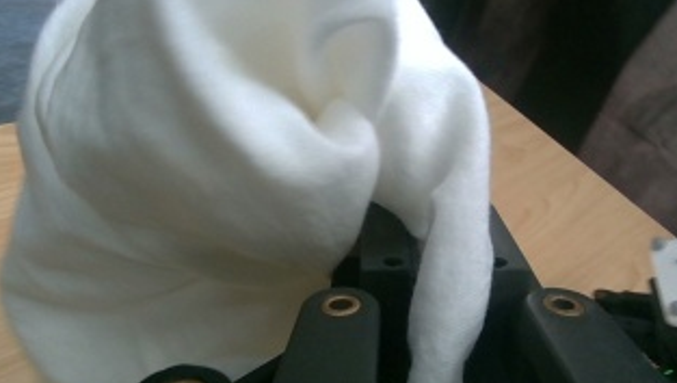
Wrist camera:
Prompt: The point at column 675, row 366 further away than the point at column 472, row 230? (yes/no)
Response: yes

Prompt: Verify: the point at column 3, row 152 has smaller depth from the camera than the point at column 569, row 195. (yes/no)
Response: yes

Prompt: Work out how far the point at column 299, row 191 is from the camera's viewpoint. Give it in cm. Leave out the unit.
Response: 9.5

